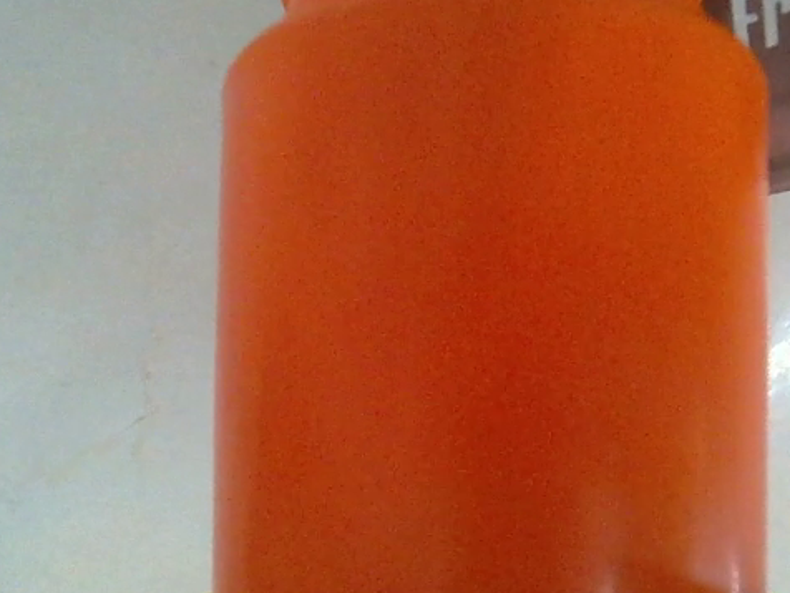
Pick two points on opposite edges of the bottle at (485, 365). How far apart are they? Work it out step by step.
Real span: about 5.2 cm
Edges: (218, 365), (765, 365)
Span in the image = 765 - 218 = 547 px
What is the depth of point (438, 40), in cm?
5.2
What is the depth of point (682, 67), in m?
0.055
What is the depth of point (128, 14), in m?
0.112
